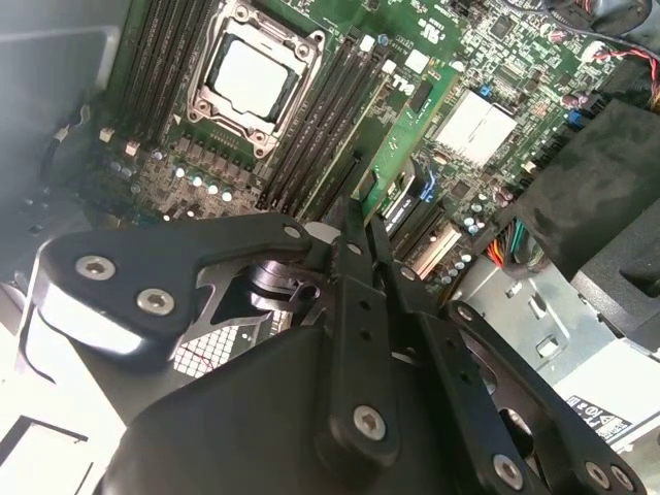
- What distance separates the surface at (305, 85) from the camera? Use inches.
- 11.4 in
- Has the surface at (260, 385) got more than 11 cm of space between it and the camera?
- nope
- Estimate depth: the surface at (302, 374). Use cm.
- 7.9 cm
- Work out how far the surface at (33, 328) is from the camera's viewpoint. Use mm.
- 75 mm
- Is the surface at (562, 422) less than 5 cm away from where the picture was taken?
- nope
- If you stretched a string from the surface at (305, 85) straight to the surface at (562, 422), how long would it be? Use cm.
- 26.0 cm
